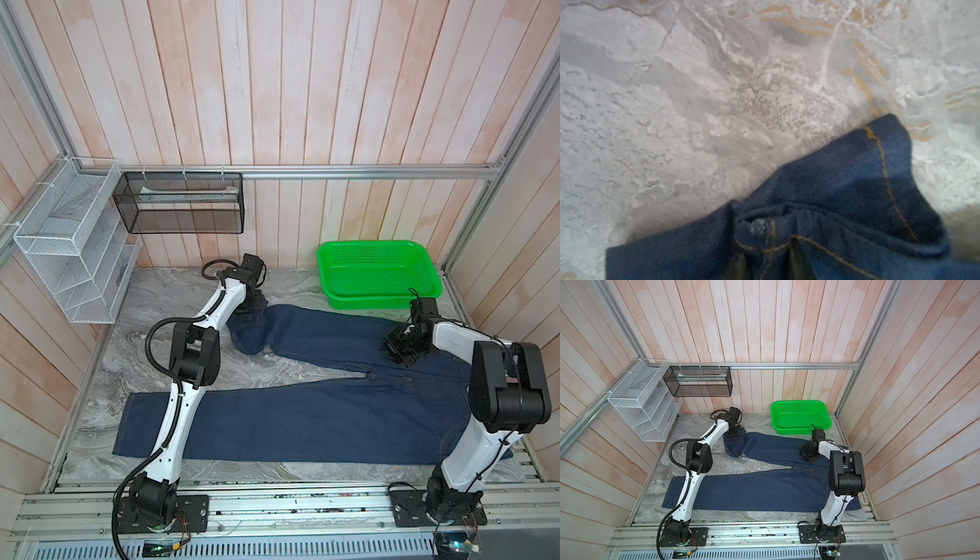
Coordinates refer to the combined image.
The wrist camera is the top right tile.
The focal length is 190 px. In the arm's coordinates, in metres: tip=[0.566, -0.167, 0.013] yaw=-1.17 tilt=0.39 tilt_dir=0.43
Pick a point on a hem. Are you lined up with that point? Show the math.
Hem: at (864, 231)
Spot straight below the gripper: (765, 252)
Gap right in the picture ≈ 0.045 m
Gap up in the picture ≈ 0.012 m
Picture right, in the arm's axes = (cos(yaw), sin(yaw)) = (cos(-1.17), sin(-1.17)) = (0.390, -0.921)
Picture up, in the arm's axes = (-sin(yaw), cos(yaw)) = (0.921, 0.390)
Move = gap right · picture right + gap up · picture up = 0.045 · (0.390, -0.921) + 0.012 · (0.921, 0.390) = (0.029, -0.037) m
Target = tip + move = (0.566, -0.167) + (0.029, -0.037) = (0.595, -0.204) m
Distance to move = √(0.029² + (-0.037)²) = 0.047 m
Lined up (within 0.02 m)? 0.047 ≥ 0.02, so no
